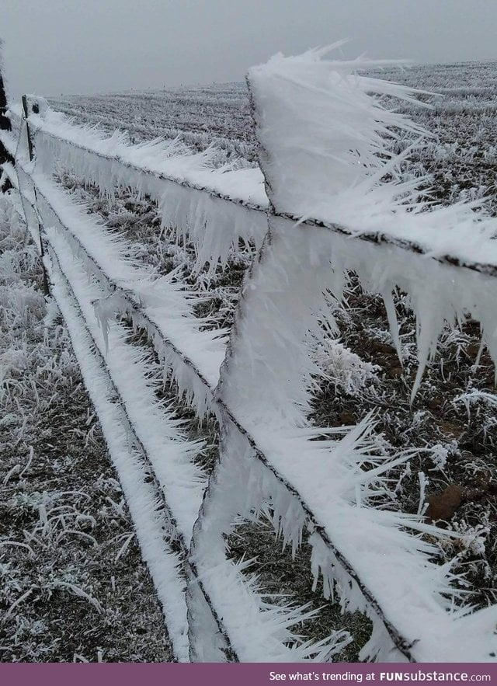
- Checking: how far is the wooden fence post at 34,192 from my camera right now?
A: 2.01 meters B: 3.79 meters C: 1.07 meters
- B
- The point at 77,576: less than 1.1 meters from camera?
A: No B: Yes
- A
- What's the camera's distance to the ice-covered post top at 321,127?
A: 0.64 meters B: 1.06 meters
- B
- How far is the point at 55,499 beyond the point at 178,517 as seen from the camera?
A: 1.17 meters B: 0.36 meters C: 0.53 meters D: 0.79 meters
- D
- Depth reading at the point at 292,281?
A: 0.78 meters B: 1.58 meters C: 1.11 meters D: 0.55 meters
- C
- What's the straight distance from the ice-covered post top at 321,127 over to the point at 77,576?
A: 1.54 meters B: 0.70 meters C: 3.37 meters
- A
- Give me the direct distance from the point at 178,517 to the wooden fence post at 34,192.
A: 1.07 meters B: 1.72 meters C: 2.76 meters D: 0.67 meters
- C
